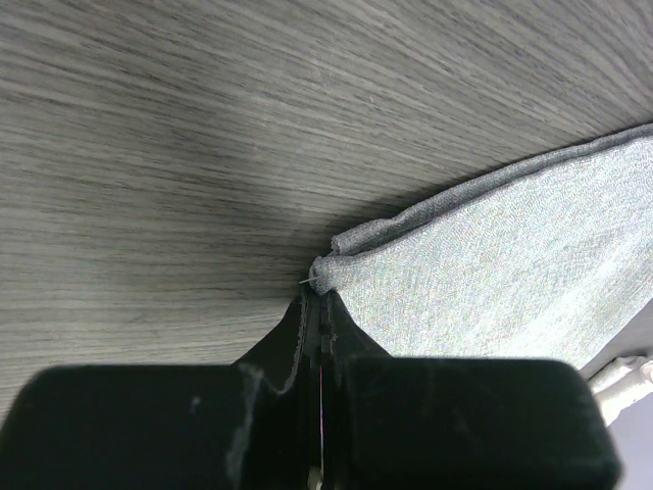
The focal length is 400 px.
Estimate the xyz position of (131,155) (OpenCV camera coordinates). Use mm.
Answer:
(-46, -21, 93)

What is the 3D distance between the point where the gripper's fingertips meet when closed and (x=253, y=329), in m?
0.028

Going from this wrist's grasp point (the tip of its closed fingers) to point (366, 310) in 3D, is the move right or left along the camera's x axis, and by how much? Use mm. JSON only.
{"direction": "right", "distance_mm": 20}

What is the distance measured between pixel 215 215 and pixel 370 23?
0.210 feet

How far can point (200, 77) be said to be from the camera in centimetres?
8.8

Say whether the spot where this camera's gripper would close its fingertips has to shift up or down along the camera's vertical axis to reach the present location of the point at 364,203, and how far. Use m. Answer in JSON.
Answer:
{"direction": "up", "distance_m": 0.033}

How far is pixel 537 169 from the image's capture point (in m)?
0.163

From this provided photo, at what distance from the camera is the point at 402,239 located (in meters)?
0.151

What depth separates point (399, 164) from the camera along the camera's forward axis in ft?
0.428

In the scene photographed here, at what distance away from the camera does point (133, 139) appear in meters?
0.090

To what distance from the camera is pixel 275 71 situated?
0.310ft

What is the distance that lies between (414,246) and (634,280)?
0.746 ft

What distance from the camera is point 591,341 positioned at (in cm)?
32.0

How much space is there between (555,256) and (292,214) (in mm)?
161

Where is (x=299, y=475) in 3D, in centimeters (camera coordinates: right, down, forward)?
(-0.5, 4.2, 7.3)

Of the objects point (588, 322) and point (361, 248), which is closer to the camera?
point (361, 248)

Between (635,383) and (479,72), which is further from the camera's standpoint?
(635,383)

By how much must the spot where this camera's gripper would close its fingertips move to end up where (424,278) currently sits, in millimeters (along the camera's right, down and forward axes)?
(45, -5, 24)

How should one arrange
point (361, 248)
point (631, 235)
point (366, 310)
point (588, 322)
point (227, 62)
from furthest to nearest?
point (588, 322)
point (631, 235)
point (366, 310)
point (361, 248)
point (227, 62)

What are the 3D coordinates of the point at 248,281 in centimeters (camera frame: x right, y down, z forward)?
(-2.7, 1.1, 13.5)

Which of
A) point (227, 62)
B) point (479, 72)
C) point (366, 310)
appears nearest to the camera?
point (227, 62)

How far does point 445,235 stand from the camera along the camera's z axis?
16.0 centimetres

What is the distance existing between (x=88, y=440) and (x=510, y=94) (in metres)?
0.144

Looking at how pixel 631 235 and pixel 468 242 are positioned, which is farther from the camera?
pixel 631 235

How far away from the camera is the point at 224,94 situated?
0.093m

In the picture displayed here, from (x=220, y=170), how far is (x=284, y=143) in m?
0.018

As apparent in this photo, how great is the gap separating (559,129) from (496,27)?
2.45 inches
